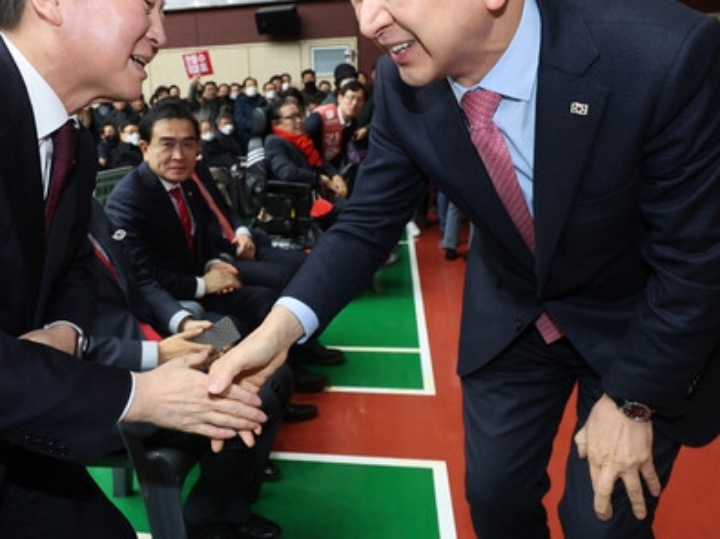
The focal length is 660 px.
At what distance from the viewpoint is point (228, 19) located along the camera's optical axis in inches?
472

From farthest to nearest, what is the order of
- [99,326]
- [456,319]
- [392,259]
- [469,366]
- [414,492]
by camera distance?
[392,259]
[456,319]
[414,492]
[99,326]
[469,366]

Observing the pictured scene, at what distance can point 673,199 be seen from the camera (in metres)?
1.28

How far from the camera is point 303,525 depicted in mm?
2550

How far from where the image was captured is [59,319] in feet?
5.07

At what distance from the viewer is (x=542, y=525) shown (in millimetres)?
1671

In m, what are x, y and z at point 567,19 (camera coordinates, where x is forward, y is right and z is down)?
(1.30, 0.38, -0.48)

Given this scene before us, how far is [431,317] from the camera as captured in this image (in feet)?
15.0

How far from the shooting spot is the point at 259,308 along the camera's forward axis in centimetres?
343

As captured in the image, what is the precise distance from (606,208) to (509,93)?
281 millimetres

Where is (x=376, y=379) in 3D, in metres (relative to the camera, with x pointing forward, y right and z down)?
(3.68, 0.06, 0.57)

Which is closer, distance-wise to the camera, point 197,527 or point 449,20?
point 449,20

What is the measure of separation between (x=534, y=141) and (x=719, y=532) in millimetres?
1856

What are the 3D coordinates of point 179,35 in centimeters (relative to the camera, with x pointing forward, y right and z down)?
(1204, -349, -451)

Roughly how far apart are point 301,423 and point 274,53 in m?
10.2

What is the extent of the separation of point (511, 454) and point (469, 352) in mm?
238

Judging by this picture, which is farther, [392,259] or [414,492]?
[392,259]

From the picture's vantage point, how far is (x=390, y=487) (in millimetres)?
2763

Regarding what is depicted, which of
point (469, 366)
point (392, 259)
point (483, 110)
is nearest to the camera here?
point (483, 110)

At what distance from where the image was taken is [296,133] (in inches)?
203

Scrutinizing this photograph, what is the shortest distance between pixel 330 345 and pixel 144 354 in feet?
7.51

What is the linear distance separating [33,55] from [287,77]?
1068cm

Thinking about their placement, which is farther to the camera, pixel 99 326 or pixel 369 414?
pixel 369 414
